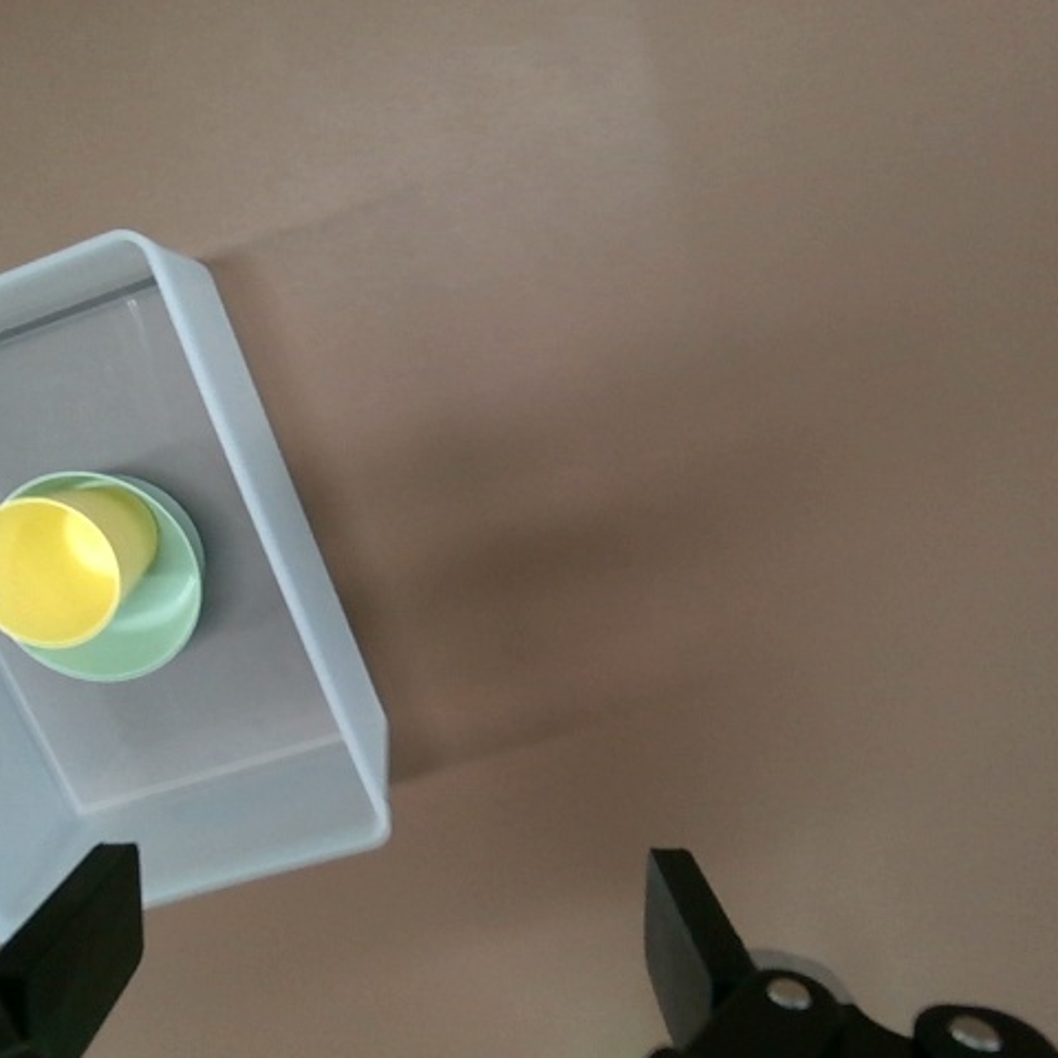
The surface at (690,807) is 0.0 cm above the table.
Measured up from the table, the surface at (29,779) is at 2.2 cm.
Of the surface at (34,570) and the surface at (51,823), the surface at (34,570) is higher.
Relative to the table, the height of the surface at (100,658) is 4.7 cm.
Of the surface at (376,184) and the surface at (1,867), the surface at (376,184) is lower.
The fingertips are 34.1 cm off the table.
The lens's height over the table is 48.0 cm.
